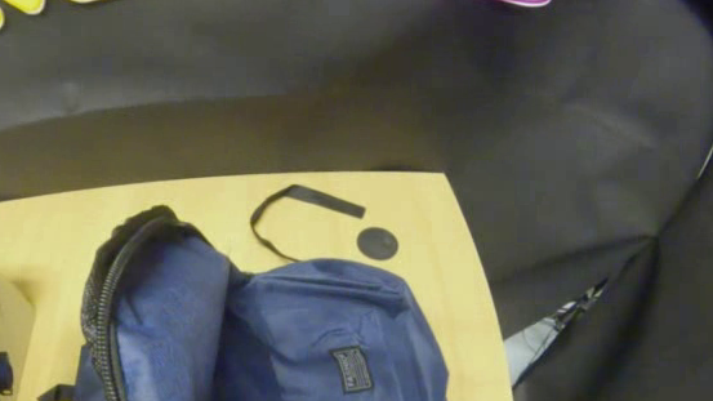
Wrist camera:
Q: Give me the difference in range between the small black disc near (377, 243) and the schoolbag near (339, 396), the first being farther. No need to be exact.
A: ~0.20 meters.
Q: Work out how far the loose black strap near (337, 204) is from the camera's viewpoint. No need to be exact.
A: ~0.61 meters.
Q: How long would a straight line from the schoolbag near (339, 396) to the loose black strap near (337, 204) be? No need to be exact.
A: ~0.32 meters.
